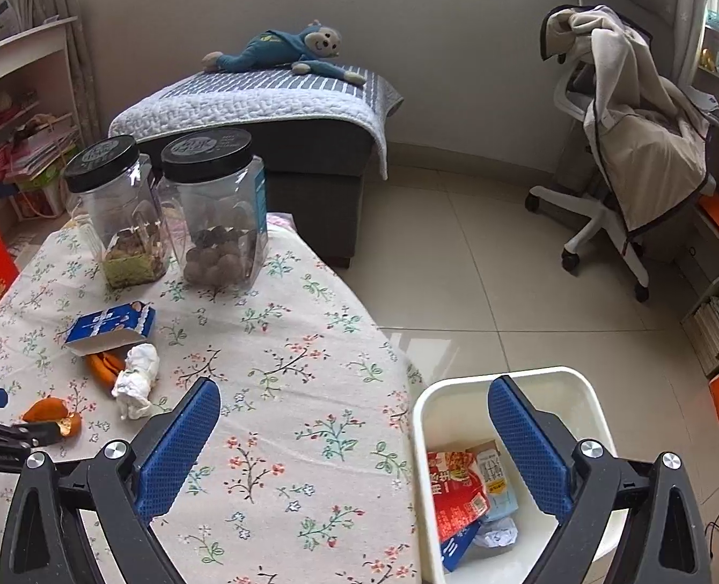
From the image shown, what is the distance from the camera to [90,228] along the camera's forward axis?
0.270 meters

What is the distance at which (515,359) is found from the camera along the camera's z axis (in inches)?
25.44

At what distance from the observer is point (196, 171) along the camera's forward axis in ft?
0.815

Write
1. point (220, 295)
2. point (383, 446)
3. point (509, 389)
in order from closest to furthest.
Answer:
point (509, 389)
point (383, 446)
point (220, 295)

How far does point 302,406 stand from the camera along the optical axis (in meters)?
0.274

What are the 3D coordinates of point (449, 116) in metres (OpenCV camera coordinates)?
(0.328, -0.632, 1.047)

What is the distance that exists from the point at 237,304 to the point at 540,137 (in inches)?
50.42

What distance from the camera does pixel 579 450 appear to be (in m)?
0.063

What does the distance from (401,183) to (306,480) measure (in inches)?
40.07

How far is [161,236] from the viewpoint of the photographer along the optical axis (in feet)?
1.155

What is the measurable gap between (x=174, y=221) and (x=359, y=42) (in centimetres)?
95.0

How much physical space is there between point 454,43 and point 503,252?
722 mm

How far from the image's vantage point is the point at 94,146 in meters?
0.264

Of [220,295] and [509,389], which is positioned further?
[220,295]

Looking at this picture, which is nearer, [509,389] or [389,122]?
[509,389]

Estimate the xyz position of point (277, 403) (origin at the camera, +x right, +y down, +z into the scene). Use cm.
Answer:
(-7.2, 9.8, 27.4)

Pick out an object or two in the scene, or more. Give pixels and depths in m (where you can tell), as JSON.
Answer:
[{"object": "table", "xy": [302, 368], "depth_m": 0.300}, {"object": "white bin", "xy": [463, 572]}]

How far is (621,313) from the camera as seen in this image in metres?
0.770
